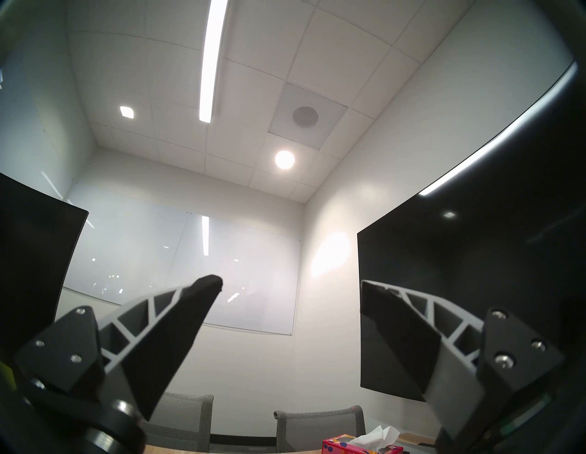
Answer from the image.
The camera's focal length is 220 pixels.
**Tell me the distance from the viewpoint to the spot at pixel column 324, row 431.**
Roughly 0.798 m.

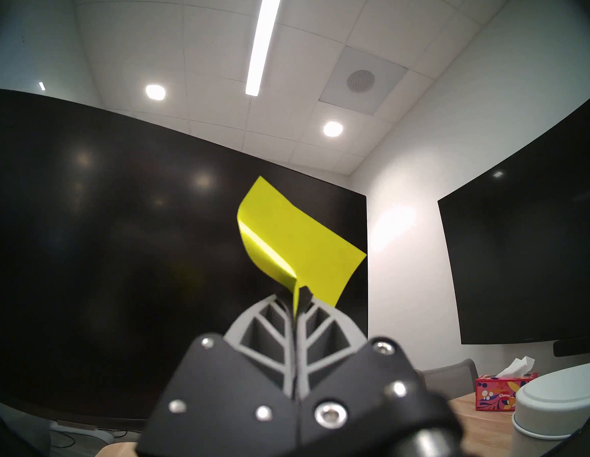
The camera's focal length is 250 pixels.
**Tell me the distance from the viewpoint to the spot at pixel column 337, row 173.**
Roughly 3.408 m.

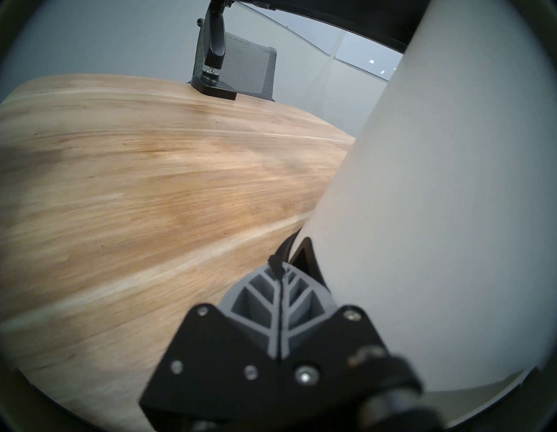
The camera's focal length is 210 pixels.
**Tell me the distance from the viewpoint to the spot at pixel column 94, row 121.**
Roughly 0.204 m.

